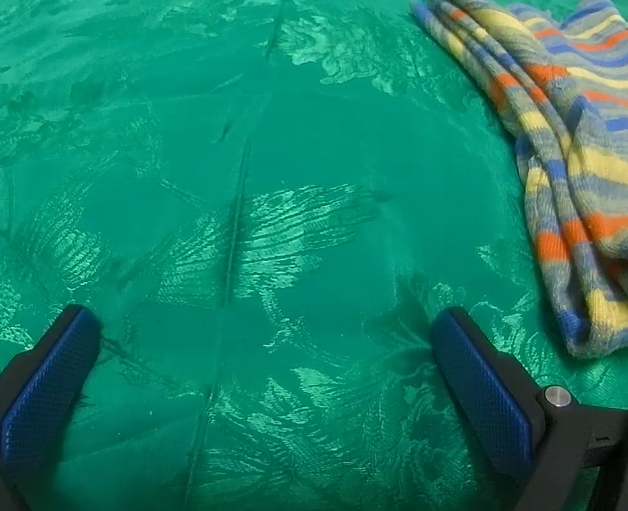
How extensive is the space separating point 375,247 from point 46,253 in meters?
0.097

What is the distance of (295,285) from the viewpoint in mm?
103

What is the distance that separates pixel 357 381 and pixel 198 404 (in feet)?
0.122

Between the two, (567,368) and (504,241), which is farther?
(504,241)

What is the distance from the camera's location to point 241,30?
180 mm

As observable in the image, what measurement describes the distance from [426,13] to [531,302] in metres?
0.180

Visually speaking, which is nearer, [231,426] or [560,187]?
[231,426]

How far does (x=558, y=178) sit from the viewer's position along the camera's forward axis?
0.384 feet

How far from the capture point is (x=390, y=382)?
0.092 meters

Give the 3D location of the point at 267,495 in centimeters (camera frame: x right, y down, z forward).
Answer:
(-0.8, 5.3, 7.6)

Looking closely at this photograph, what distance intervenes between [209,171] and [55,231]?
0.054m

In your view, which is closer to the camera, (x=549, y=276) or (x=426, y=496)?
(x=426, y=496)

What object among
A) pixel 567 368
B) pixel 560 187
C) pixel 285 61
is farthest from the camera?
pixel 285 61

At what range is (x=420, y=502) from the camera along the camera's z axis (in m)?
0.077

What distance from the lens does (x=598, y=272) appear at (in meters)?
0.099

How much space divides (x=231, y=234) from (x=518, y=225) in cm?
9.3

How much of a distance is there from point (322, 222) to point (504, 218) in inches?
2.43

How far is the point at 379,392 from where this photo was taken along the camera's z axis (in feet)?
0.297

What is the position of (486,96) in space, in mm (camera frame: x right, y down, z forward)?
(82, -70, 163)

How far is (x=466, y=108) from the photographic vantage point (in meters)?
0.155

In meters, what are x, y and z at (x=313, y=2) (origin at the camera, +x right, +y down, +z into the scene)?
(0.004, -0.152, 0.207)

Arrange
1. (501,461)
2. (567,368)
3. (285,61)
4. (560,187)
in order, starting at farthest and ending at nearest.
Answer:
(285,61) > (560,187) > (567,368) > (501,461)

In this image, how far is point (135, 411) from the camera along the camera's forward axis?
82 mm
